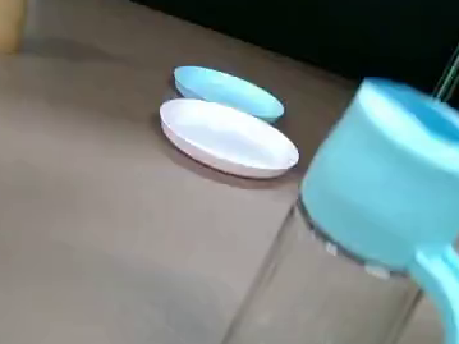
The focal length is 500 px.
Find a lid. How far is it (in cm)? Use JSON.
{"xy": [398, 173], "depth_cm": 17.4}
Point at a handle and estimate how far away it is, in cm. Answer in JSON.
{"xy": [445, 278], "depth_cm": 18.0}
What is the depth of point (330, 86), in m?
1.208
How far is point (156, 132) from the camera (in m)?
0.602
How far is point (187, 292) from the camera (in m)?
0.370
